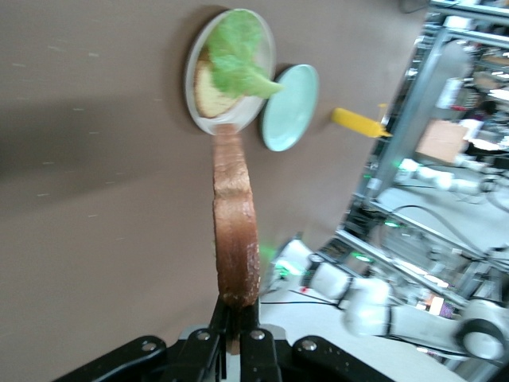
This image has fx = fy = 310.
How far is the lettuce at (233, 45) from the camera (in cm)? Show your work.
Real size ≈ 12.5 cm
Opposite edges: (224, 18), (251, 94)
Apparent size = √((251 − 224)² + (94 − 18)²) = 81 px
Distance = focal length × real size / apparent size = 310 × 12.5 / 81 = 47.8 cm
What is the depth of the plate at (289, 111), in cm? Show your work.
Real size ≈ 20.1 cm
Opposite edges: (272, 149), (308, 65)
Apparent size = √((308 − 272)² + (149 − 65)²) = 91 px
Distance = focal length × real size / apparent size = 310 × 20.1 / 91 = 68.5 cm
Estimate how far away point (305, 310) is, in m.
1.20
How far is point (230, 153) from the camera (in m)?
0.17
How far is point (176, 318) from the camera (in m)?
0.77
